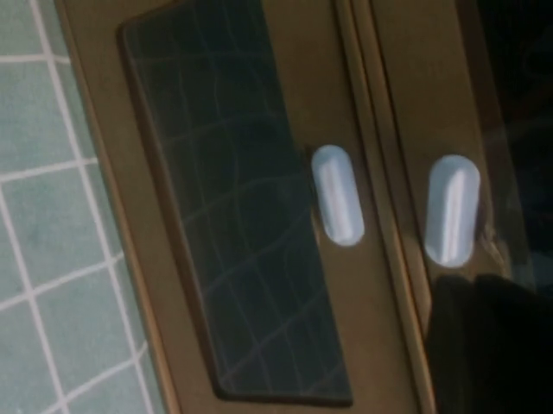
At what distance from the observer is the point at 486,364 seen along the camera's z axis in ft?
0.238

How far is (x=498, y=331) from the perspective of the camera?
0.278 feet

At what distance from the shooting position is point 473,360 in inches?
2.90
